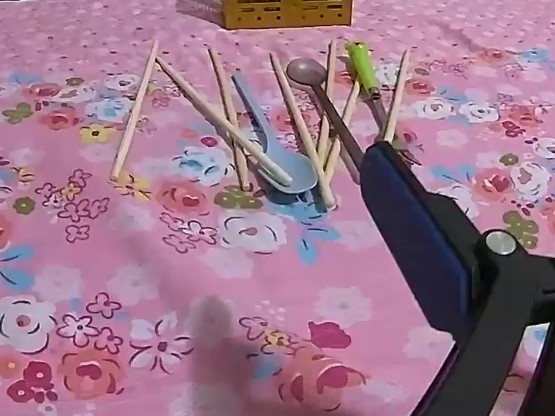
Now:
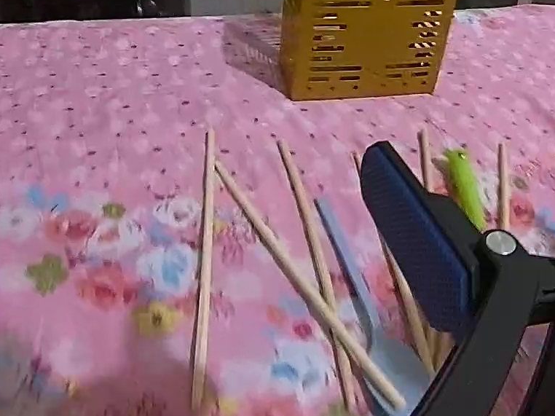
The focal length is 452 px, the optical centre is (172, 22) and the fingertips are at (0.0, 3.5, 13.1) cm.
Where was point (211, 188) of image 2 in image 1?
[150, 69]
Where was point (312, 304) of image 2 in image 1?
[219, 125]
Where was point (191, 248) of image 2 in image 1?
[129, 99]
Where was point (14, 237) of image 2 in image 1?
out of view
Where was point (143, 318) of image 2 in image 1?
[85, 131]
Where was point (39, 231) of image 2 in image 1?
[17, 93]
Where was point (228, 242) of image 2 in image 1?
[158, 96]
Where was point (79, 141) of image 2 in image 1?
[55, 52]
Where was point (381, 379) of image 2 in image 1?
[273, 167]
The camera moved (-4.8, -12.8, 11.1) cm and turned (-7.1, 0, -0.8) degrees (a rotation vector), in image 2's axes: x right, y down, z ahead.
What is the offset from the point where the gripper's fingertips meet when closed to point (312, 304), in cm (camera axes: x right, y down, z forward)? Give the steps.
Same point in image 1: (219, 125)
Lens distortion: too large to triangulate
Depth ≈ 21.3 cm
Right of the camera ≈ 8.0 cm
Down from the camera ≈ 16.2 cm
Offset = (right, down, depth) - fingertips = (8.0, 16.2, 21.3) - (0.0, 3.5, 13.1) = (8.0, 12.7, 8.2) cm
Between the fingers? no
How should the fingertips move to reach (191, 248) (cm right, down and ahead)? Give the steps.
Same point in image 1: (129, 99)
Lens distortion: too large to triangulate
Depth ≈ 26.2 cm
Right of the camera ≈ 1.2 cm
Down from the camera ≈ 14.4 cm
Offset = (right, down, depth) - fingertips = (1.2, 14.4, 26.2) - (0.0, 3.5, 13.1) = (1.2, 10.9, 13.1) cm
Between the fingers? no
